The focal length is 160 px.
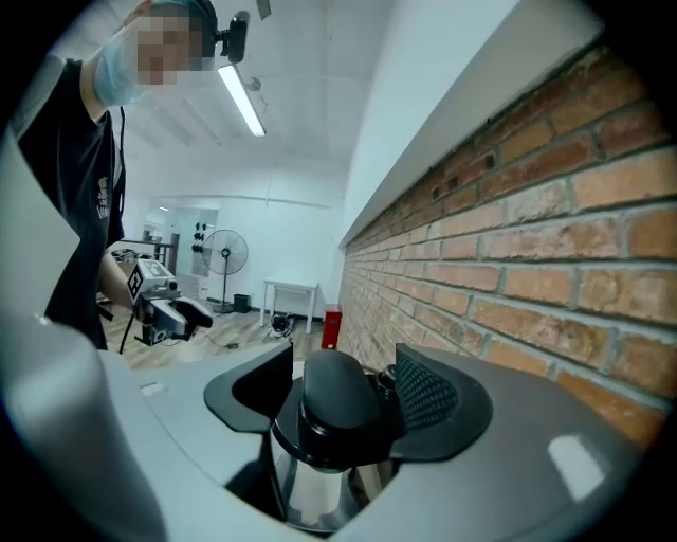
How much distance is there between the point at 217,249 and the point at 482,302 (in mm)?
3575

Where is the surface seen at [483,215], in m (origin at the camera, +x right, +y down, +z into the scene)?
(0.279, -0.101, 0.236)

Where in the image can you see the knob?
(339, 397)

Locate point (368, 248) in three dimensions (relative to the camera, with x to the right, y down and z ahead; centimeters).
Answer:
(21.5, -14.5, 115.3)

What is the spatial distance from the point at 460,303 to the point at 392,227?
0.523 m

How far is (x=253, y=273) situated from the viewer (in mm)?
2727

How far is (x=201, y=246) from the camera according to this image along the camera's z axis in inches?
103.05

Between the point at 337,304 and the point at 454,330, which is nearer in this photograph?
the point at 454,330

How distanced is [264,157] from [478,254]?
3.747 metres

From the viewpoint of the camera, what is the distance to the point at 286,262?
2.761 metres

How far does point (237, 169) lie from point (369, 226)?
10.658 feet

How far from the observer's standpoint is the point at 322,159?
275.3cm

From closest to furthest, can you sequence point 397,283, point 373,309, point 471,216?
point 471,216 < point 397,283 < point 373,309

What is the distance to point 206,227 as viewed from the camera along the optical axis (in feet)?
8.693

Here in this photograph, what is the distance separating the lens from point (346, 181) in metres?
2.786

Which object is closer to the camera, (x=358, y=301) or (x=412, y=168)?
(x=412, y=168)

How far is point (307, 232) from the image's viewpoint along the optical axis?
2775 mm

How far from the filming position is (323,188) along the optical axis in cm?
277.1
